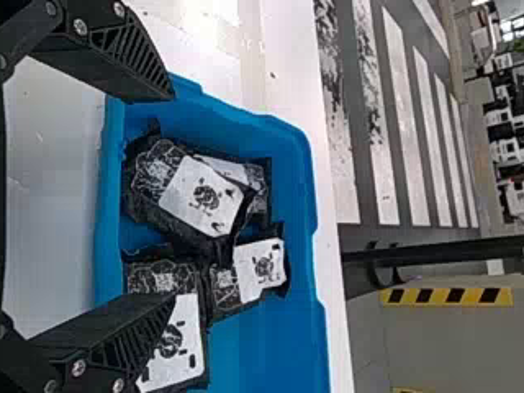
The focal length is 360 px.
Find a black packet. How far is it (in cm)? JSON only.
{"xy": [180, 200], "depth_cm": 29.5}
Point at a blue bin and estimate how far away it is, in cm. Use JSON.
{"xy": [267, 346], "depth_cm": 39.9}
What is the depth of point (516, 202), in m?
8.12
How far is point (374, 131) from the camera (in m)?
2.81
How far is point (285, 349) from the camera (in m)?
0.39
